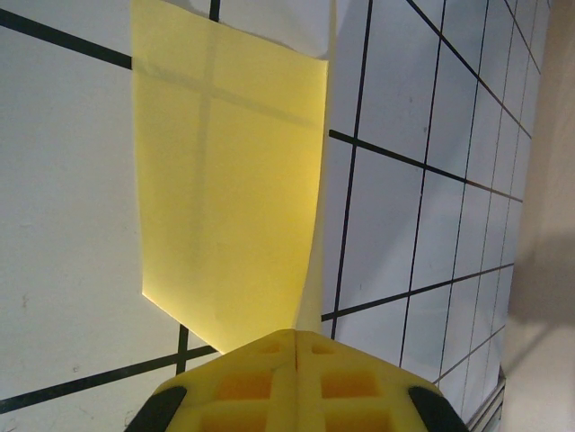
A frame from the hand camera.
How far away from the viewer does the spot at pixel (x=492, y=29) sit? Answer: 359 millimetres
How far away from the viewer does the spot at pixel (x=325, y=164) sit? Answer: 184 millimetres
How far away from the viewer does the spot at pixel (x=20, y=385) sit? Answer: 97 millimetres
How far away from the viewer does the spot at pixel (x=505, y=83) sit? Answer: 414 millimetres
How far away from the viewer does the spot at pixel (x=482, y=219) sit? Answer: 405 millimetres
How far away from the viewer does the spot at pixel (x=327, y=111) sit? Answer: 180 millimetres
